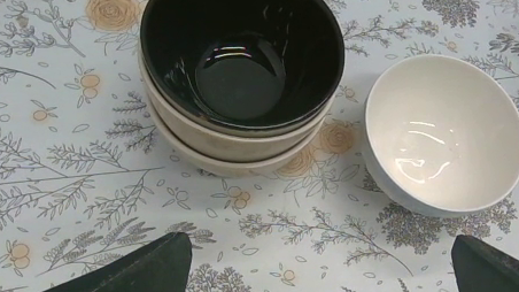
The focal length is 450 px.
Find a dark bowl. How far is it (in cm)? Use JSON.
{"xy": [243, 45], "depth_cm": 29.1}
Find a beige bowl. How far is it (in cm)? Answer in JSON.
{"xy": [223, 146], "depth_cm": 24.6}
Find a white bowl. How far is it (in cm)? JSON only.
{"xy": [444, 151], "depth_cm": 34.5}
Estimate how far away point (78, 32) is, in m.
0.342
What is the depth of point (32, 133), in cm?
31.1
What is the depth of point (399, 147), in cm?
33.8
